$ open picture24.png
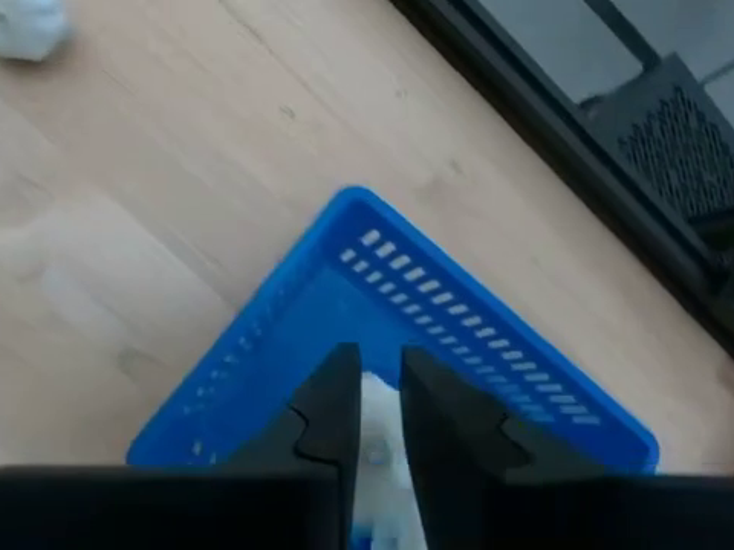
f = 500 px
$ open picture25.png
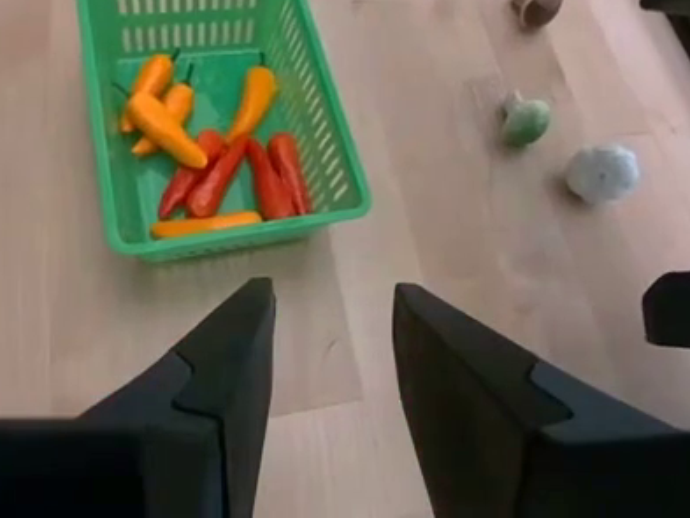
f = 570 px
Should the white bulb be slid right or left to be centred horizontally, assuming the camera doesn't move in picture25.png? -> Left.
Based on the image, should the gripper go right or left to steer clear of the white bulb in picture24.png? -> Right.
